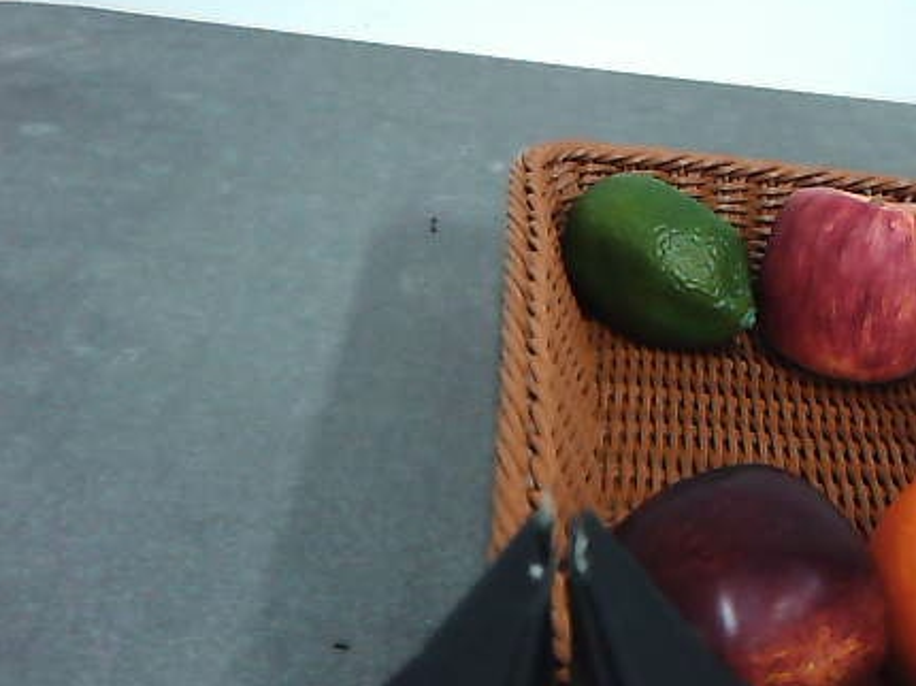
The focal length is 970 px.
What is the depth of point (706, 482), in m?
0.228
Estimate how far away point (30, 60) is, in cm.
58.8
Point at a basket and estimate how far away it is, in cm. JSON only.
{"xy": [612, 418], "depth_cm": 33.9}
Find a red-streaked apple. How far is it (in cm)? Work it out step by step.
Position in the image: (857, 269)
Edges: (843, 379), (873, 198)
Apparent size = √((873 − 843)² + (379 − 198)²) = 183 px
Real size ≈ 6.6 cm
Depth = focal length × real size / apparent size = 970 × 6.6 / 183 = 35.0 cm
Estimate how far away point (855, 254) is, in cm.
33.8
